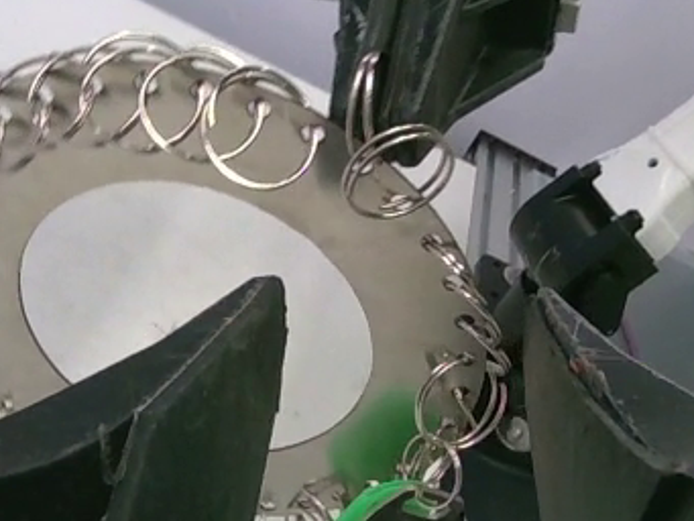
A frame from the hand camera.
> Depth-wise, the spot at pixel (542, 198) or the spot at pixel (249, 332): which comes first?
the spot at pixel (249, 332)
> What distance separates the spot at pixel (347, 84) from the camera? Measure in centimetres.
16.0 centimeters
> From the camera's point of view, which is nearer: the spot at pixel (595, 102) or the spot at pixel (611, 204)?
the spot at pixel (611, 204)
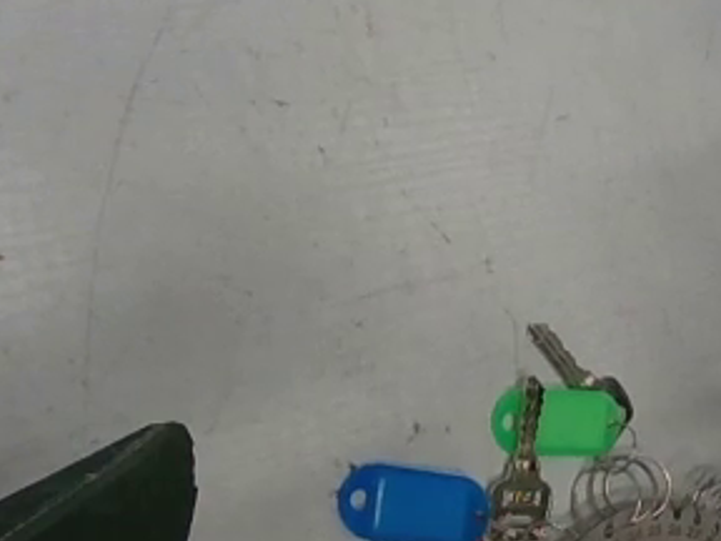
> Depth-wise, the spot at pixel (156, 447) or the spot at pixel (168, 18): which comes first?
the spot at pixel (156, 447)
> What distance separates the spot at pixel (161, 101) from the camera? Measure in centimetres.
26.9 centimeters
> From the camera's point of view, which is nearer: the spot at pixel (559, 21) or the spot at pixel (83, 376)?
the spot at pixel (83, 376)
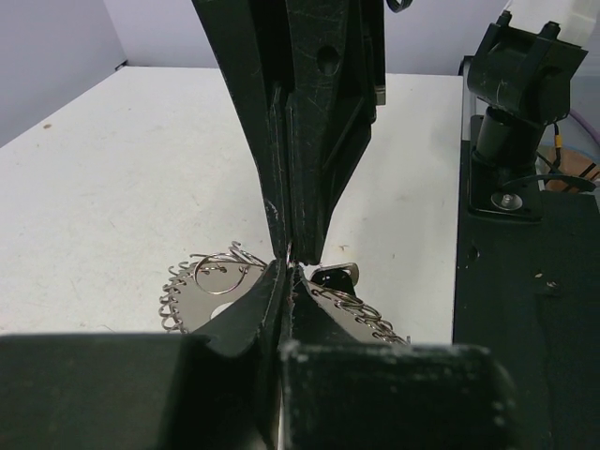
> Depth-wise, the spot at pixel (440, 257) or the spot at pixel (586, 324): which comes first?
the spot at pixel (586, 324)
> What distance separates the spot at pixel (307, 125) from the camera? Measure in centimetres.
14.0 centimeters
> From the camera's point of view, which is nearer: the spot at pixel (279, 319) or the spot at pixel (106, 82)?
the spot at pixel (279, 319)
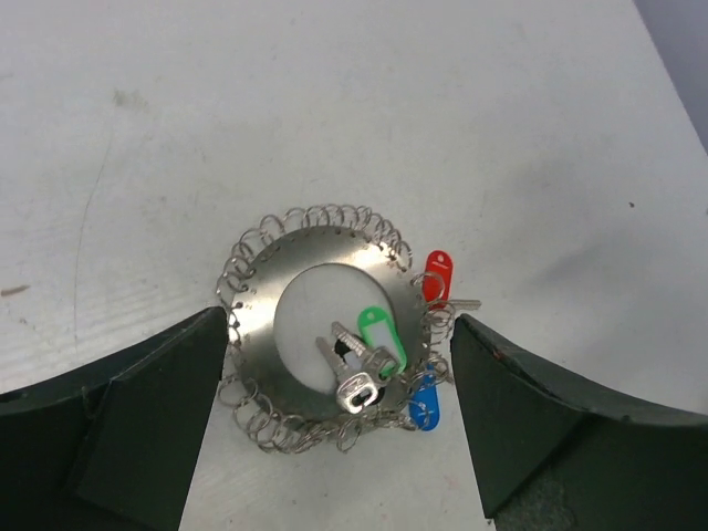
> Depth-wise, the spot at pixel (73, 422) or the spot at pixel (231, 81): which comes first?
the spot at pixel (73, 422)
> What distance separates the spot at pixel (64, 129) from the camera? Measure in centimetres.
25.2 centimeters
> From the camera's point of view, which is nearer: the spot at pixel (180, 489) or the spot at pixel (431, 269)?
the spot at pixel (180, 489)
